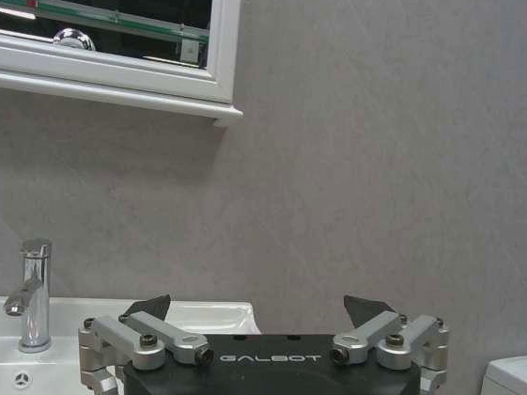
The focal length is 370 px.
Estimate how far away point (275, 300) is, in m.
0.827
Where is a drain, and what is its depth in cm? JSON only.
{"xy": [22, 377], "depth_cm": 58.7}
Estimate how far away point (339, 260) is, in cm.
85.8
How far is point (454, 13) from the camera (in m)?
0.866
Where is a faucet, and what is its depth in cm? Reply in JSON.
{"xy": [25, 300], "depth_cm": 54.1}
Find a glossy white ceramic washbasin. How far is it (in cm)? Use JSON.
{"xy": [7, 393], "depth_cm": 57.9}
